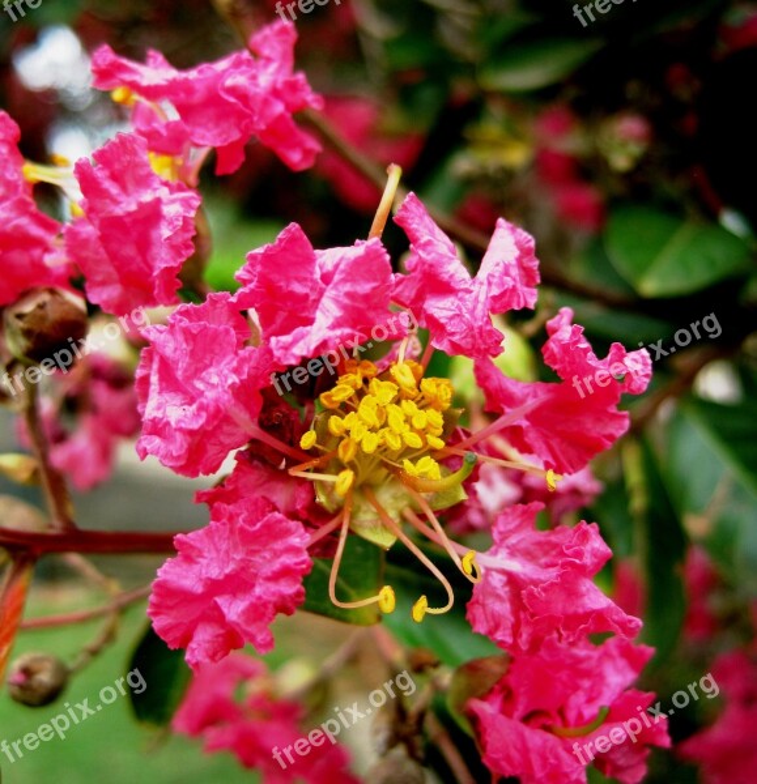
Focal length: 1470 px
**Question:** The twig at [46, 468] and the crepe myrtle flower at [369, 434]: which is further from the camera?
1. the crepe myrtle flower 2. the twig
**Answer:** 2.

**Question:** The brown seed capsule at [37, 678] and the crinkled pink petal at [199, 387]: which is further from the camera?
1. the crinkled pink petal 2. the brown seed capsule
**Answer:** 2.

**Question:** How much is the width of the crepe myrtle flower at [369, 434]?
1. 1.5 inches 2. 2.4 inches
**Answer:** 1.

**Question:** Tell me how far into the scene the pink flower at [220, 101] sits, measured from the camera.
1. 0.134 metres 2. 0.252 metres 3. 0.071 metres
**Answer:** 1.

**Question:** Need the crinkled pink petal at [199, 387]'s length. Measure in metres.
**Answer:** 0.015 metres

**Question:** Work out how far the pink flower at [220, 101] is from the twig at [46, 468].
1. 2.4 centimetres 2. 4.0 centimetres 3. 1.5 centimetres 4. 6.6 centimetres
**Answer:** 2.

